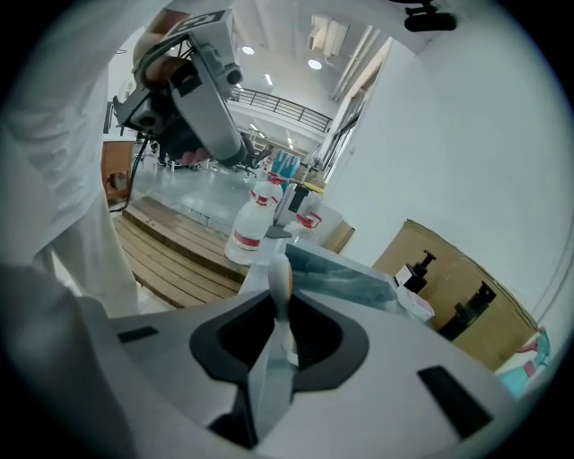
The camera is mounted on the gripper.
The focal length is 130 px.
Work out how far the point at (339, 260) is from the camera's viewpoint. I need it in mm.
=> 324 millimetres
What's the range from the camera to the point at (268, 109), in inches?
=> 193.2 inches
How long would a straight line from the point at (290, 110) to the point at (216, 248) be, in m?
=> 6.629 metres
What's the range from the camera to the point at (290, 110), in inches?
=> 194.7 inches
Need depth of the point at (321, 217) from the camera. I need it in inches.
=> 45.4 inches
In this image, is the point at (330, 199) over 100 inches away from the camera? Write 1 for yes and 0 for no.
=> 0
